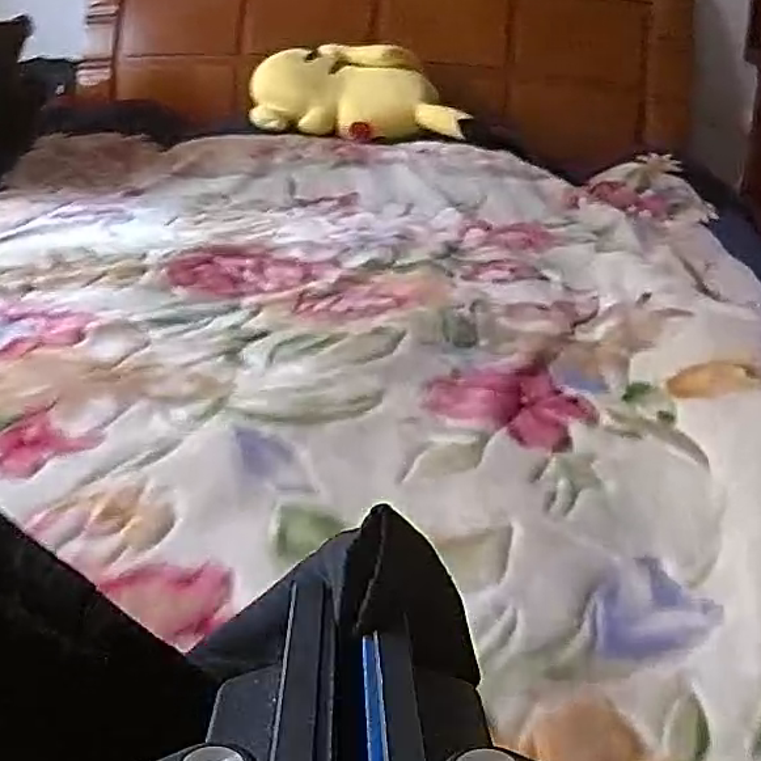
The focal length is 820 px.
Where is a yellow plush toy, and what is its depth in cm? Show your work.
Pixel: (333, 88)
Opposite edges: (250, 92), (435, 92)
Span in the image = 435 - 250 = 185 px
Real span: about 36.0 cm
Distance from the camera = focal length * real span / span in the image = 820 * 36.0 / 185 = 159.6 cm
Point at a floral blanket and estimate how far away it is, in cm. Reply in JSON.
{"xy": [740, 573], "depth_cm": 40.9}
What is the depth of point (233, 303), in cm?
77.8
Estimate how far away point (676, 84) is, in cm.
158.6
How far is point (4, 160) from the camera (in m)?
1.381
